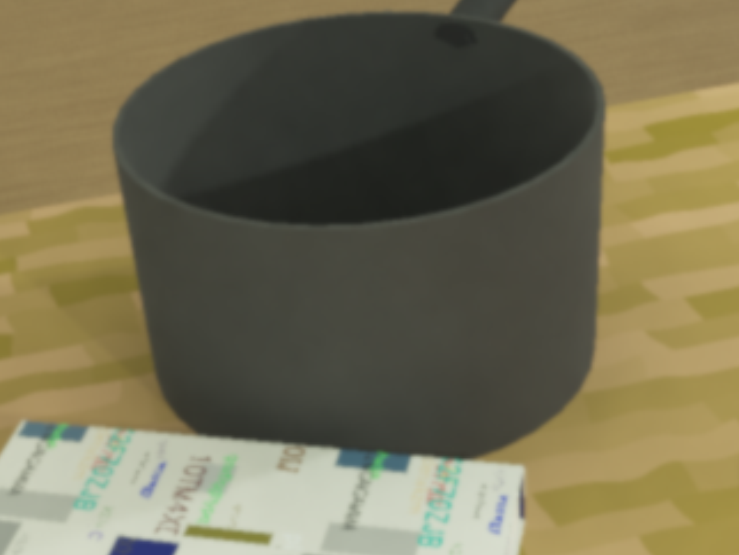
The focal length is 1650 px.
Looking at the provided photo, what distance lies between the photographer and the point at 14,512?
60.6 cm

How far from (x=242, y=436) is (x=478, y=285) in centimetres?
11.8

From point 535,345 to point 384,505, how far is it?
0.315 ft

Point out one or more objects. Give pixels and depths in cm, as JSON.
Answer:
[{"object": "pot", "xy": [361, 147], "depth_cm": 79.2}]

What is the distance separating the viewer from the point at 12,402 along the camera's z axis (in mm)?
710

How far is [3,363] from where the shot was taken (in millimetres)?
737

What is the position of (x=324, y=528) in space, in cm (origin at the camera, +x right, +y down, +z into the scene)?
(-1.6, 9.0, 58.9)

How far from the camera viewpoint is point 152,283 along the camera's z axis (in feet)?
2.16

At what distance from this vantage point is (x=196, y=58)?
2.408 feet

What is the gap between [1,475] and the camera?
0.62 metres

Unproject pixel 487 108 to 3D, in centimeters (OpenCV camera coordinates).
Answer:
(5.4, -7.7, 76.1)

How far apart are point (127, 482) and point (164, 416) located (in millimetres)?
80

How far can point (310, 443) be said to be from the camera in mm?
648

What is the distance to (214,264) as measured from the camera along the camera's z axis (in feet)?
2.02
